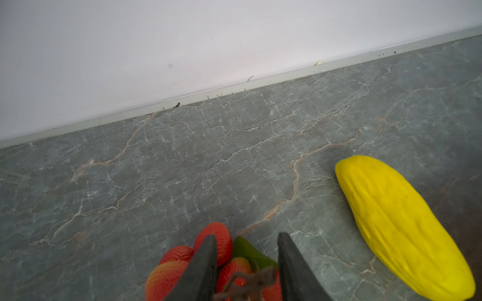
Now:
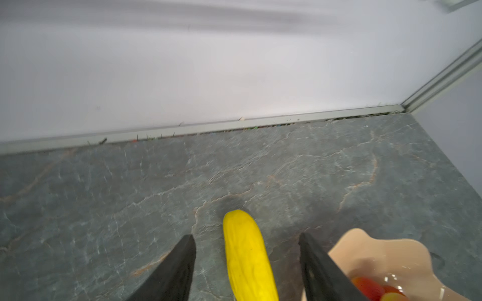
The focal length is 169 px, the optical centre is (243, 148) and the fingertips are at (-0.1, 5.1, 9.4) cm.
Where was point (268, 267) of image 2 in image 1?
[437, 221]
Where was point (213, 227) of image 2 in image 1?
[320, 181]
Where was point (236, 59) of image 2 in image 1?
out of view
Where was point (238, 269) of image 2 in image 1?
[387, 224]
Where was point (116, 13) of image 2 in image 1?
out of view
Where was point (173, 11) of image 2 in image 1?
out of view
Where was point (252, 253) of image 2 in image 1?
[409, 202]
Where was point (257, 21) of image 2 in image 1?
out of view
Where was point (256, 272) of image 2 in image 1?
[426, 226]
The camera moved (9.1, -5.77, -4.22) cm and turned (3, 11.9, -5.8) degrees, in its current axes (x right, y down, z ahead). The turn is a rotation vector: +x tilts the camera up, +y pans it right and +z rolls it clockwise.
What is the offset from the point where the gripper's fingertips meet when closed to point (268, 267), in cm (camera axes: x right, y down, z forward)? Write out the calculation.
Same point in image 1: (437, 221)
Lens distortion: small
Without the rotation = (437, 221) rotated by (-3, -11.9, 5.8) degrees = (367, 233)
Disparity in x = 367 - 268 = 99 px
Pixels from centre = 367 - 243 = 124 px
Depth = (focal length × move right - pixels from centre × move ahead) / disparity = (169 × 9.1 - 124 × (-4.22)) / 99 = (1537.9 - (-523.28)) / 99 = 2061.18 / 99 = 20.8 cm
Right of the camera ≈ 3.1 cm
Down from the camera ≈ 13.7 cm
Offset = (right, down, depth) - fingertips = (3.1, 13.7, 20.8) - (-0.1, 5.1, 9.4) = (3.2, 8.6, 11.4) cm
Between the fingers? no
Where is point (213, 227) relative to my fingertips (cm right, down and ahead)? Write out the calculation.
Same point in image 1: (320, 181)
Lens distortion: small
Without the rotation = (320, 181) rotated by (-3, -11.9, 5.8) degrees = (278, 193)
Disparity in x = 278 - 213 = 65 px
Pixels from centre = 278 - 243 = 35 px
Depth = (focal length × move right - pixels from centre × move ahead) / disparity = (169 × 9.1 - 35 × (-4.22)) / 65 = (1537.9 - (-147.7)) / 65 = 1685.6 / 65 = 25.9 cm
Right of the camera ≈ -4.5 cm
Down from the camera ≈ 11.4 cm
Offset = (right, down, depth) - fingertips = (-4.5, 11.4, 25.9) - (-0.1, 5.1, 9.4) = (-4.4, 6.3, 16.5) cm
Between the fingers? no
